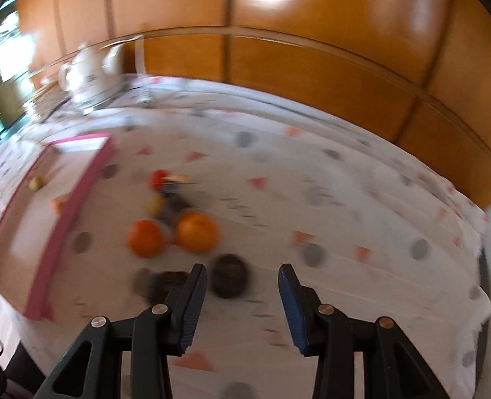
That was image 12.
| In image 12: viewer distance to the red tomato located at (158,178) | 0.247 m |
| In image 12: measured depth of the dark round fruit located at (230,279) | 0.182 m |
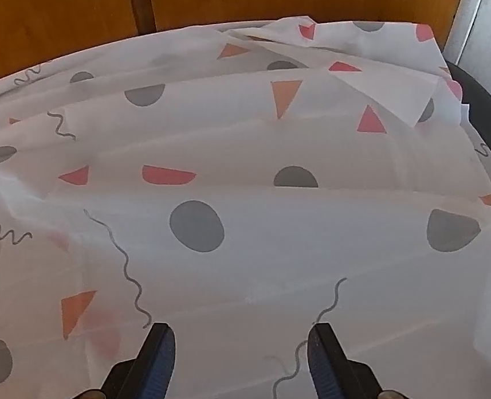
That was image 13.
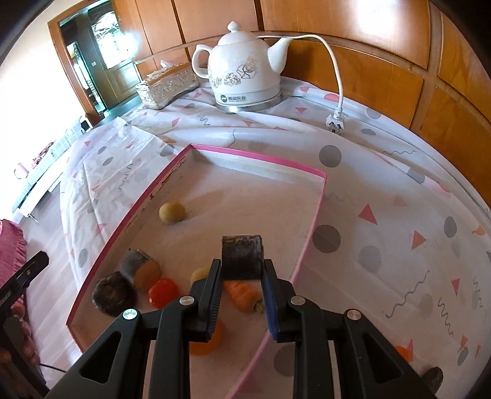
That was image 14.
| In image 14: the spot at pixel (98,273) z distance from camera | 0.165 m |
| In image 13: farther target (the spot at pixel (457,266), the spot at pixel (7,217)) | the spot at pixel (7,217) |
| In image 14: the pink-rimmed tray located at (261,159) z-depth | 0.212 m |
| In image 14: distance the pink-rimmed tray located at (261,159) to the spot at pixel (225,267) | 0.142 m |
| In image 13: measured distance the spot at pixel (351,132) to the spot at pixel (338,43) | 0.094 m |
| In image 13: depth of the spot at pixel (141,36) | 0.324 m |
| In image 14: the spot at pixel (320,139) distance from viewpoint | 0.223 m |
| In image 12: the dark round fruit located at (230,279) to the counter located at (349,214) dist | 0.187 m |
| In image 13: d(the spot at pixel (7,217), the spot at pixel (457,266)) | 0.305 m |
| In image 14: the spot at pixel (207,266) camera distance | 0.175 m |
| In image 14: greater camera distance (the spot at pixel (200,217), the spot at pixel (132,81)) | the spot at pixel (132,81) |
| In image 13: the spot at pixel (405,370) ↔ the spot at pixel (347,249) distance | 0.077 m |
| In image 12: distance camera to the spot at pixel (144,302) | 0.174 m |
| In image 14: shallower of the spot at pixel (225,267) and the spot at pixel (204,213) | the spot at pixel (225,267) |
